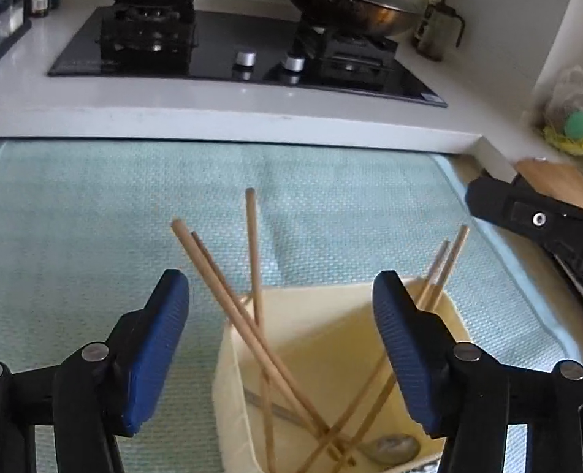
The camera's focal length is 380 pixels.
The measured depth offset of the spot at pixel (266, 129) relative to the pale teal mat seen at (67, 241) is 0.18 meters.
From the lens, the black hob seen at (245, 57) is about 0.58 meters away.
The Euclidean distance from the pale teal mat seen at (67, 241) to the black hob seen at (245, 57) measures 0.42 meters.
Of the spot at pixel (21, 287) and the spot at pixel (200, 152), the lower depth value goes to the spot at pixel (21, 287).
